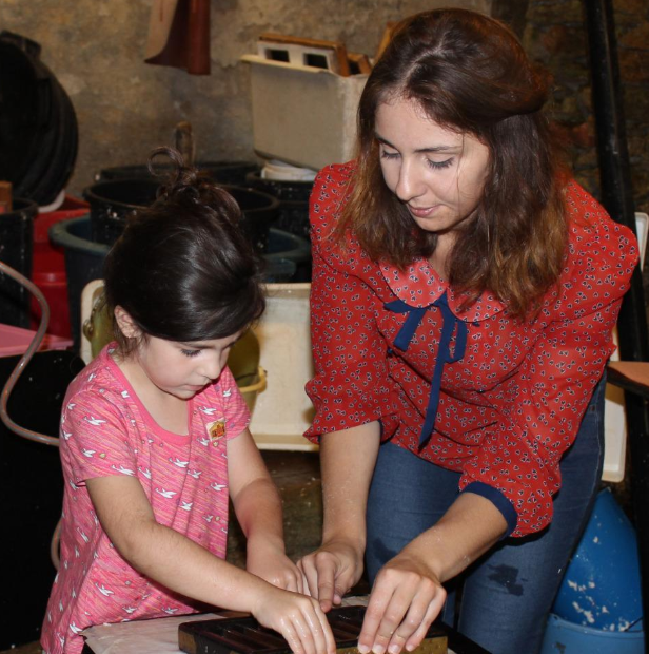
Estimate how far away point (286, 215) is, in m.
3.18
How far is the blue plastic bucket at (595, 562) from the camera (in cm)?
231.1
